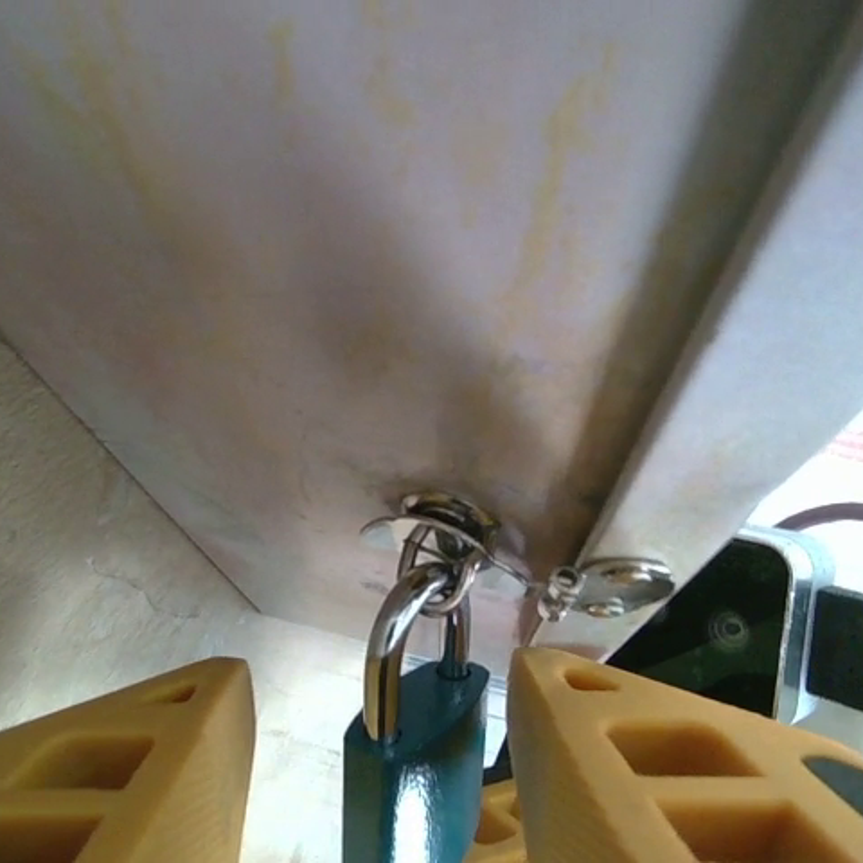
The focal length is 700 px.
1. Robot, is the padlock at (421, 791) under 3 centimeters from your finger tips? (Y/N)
Y
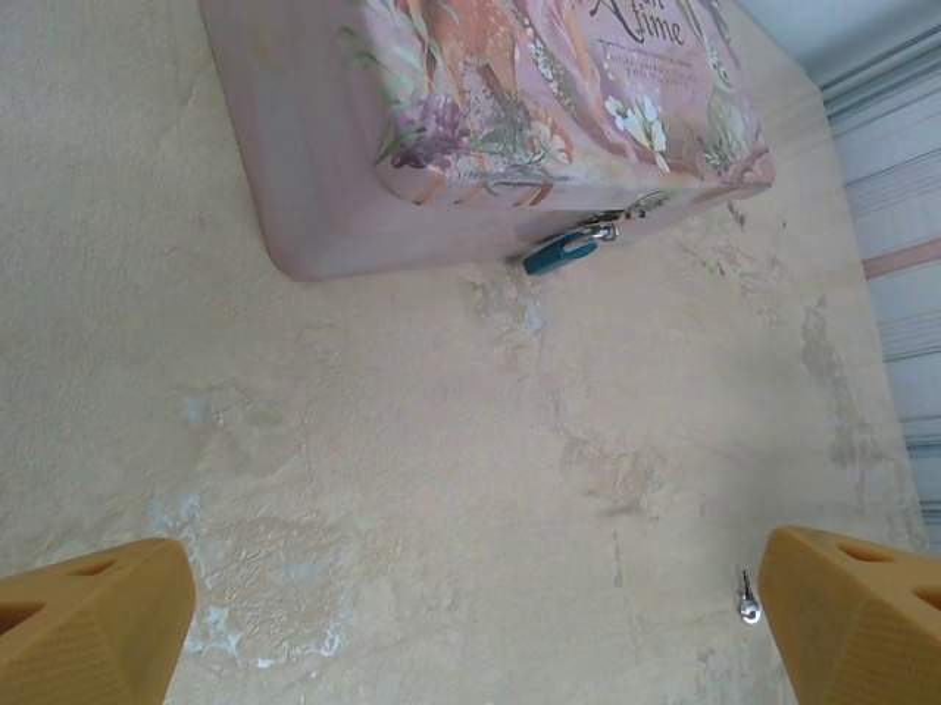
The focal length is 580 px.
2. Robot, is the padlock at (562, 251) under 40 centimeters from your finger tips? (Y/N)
Y
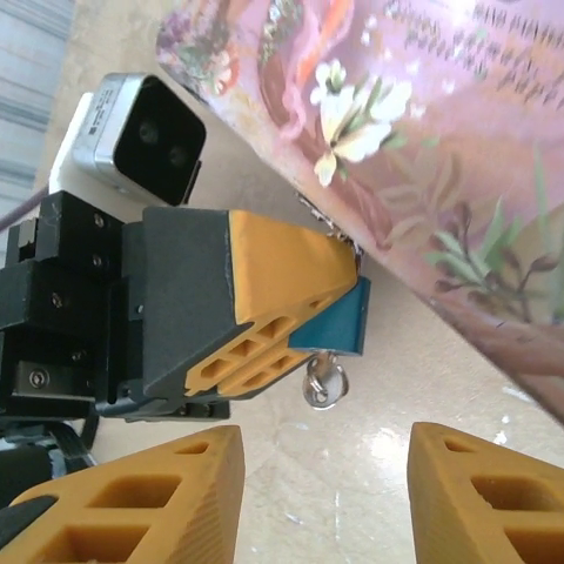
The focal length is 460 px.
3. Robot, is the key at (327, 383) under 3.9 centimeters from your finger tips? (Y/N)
N
